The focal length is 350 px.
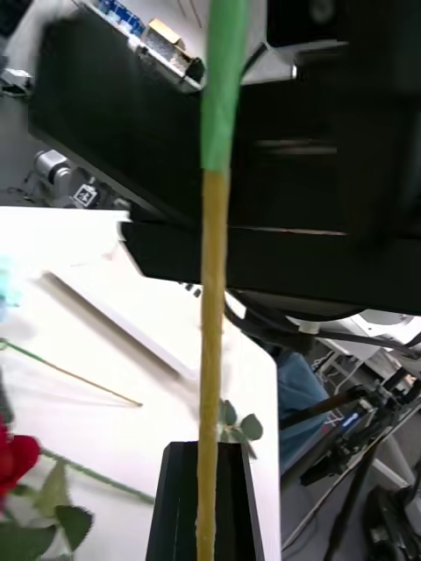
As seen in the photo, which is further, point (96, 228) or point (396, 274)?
point (96, 228)

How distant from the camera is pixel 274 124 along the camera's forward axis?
9.8 centimetres

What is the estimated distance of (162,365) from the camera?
0.60 metres

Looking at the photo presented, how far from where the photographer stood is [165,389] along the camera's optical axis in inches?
21.72

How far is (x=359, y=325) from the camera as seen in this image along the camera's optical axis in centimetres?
26.5

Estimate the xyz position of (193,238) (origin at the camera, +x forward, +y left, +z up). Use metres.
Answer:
(0.108, 0.005, 0.013)

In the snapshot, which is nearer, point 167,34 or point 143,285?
point 143,285

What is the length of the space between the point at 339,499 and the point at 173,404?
6.814ft

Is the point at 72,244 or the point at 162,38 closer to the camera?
the point at 72,244

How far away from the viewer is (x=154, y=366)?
585 millimetres

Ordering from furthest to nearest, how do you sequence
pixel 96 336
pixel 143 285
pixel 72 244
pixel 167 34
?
1. pixel 167 34
2. pixel 143 285
3. pixel 72 244
4. pixel 96 336

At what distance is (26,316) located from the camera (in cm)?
48.7

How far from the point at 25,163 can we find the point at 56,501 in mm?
3888

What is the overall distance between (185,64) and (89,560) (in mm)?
6342

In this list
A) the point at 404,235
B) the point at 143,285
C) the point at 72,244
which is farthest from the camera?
the point at 143,285

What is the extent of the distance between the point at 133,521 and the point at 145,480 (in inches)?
1.95

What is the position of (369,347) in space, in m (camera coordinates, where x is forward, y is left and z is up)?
(0.277, -0.130, -0.054)

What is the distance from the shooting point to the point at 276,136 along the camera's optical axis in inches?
3.86

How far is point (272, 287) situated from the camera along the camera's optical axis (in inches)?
3.99

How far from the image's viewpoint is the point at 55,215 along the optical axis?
856mm

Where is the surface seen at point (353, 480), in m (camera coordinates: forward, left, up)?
(1.217, -0.520, -0.717)

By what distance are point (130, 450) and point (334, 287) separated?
1.297ft

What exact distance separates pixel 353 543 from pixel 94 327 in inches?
79.61
